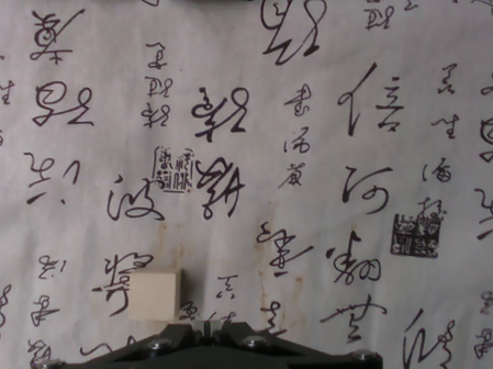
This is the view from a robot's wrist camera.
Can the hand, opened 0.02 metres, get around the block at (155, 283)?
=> no
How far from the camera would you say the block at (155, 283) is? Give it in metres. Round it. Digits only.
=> 0.33
